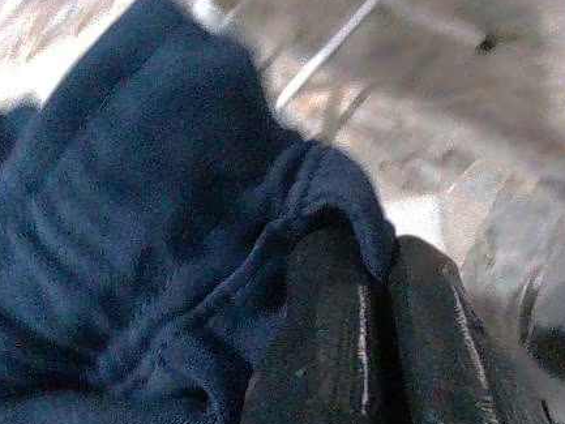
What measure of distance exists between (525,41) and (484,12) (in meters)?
0.103

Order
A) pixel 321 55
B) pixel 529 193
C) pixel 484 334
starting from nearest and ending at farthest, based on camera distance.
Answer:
pixel 484 334, pixel 529 193, pixel 321 55

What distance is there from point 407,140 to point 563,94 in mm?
284

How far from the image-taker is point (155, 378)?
10.1 cm

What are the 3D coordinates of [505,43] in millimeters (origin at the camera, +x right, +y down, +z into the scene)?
(412, -312, 944)

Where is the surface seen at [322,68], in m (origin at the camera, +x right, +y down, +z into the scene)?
(0.077, -0.270, 0.999)

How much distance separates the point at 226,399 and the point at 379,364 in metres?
0.036

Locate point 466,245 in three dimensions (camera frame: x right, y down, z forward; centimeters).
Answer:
(28.5, 5.3, 79.6)

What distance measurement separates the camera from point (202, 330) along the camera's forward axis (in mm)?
97

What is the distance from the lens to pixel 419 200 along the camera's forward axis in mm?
843

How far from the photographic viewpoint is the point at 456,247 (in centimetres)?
79.8

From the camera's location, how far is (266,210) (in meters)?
0.097

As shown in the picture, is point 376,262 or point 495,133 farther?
point 495,133

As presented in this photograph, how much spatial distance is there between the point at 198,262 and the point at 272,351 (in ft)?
0.130

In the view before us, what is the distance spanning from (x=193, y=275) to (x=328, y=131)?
2.782 ft

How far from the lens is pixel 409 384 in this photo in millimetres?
61

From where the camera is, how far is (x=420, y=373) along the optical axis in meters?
0.060

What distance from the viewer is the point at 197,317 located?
0.321 ft

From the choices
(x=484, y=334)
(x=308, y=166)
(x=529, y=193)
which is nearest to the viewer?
(x=484, y=334)

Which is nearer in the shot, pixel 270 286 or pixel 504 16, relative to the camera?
pixel 270 286

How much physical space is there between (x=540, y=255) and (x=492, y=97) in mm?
299

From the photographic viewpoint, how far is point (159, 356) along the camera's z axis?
0.100m

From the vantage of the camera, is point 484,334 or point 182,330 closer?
point 484,334
